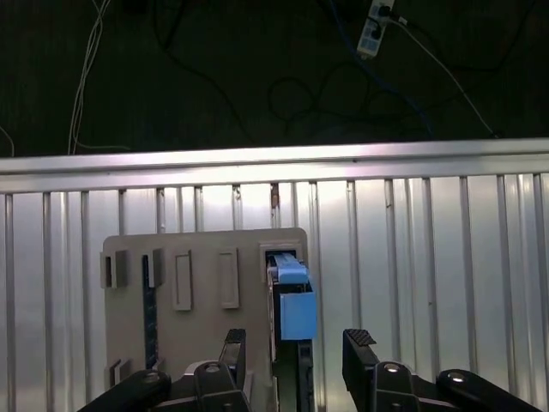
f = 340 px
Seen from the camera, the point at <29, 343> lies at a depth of 35 centimeters.
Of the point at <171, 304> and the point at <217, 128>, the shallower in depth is the point at <171, 304>.
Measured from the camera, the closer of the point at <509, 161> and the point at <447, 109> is the point at <509, 161>.
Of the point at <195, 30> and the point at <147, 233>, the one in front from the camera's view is the point at <147, 233>.
